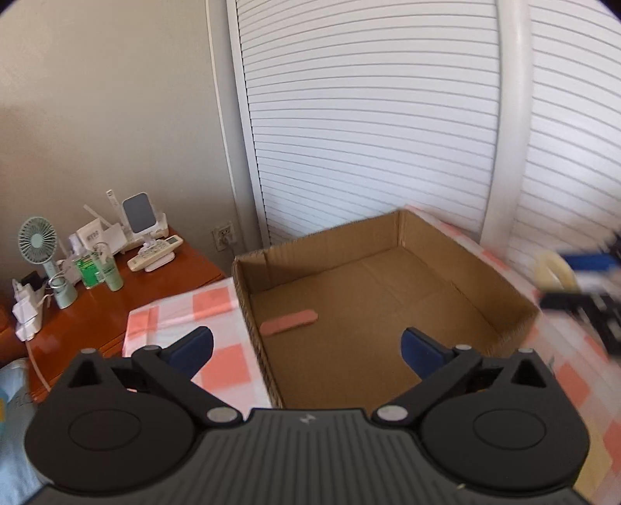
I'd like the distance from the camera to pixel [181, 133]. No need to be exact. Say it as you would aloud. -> seven hundred forty-six millimetres
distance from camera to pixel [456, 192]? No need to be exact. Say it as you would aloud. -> four hundred seventy-four millimetres
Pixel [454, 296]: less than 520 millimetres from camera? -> yes
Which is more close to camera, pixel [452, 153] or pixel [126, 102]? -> pixel [452, 153]
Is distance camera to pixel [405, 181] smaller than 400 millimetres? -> no
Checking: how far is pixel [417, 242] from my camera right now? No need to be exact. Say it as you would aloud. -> three hundred eighty-nine millimetres
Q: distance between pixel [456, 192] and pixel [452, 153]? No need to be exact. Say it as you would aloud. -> seventy-five millimetres
